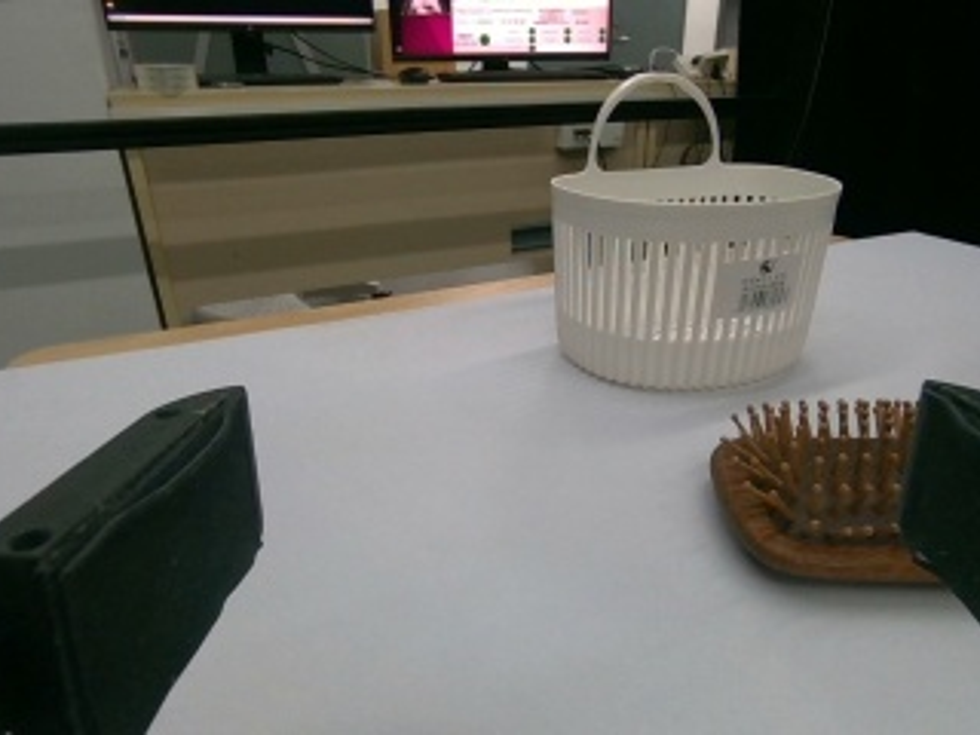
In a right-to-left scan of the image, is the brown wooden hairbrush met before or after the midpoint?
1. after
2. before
2. before
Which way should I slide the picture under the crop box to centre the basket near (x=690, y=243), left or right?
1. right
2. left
2. left
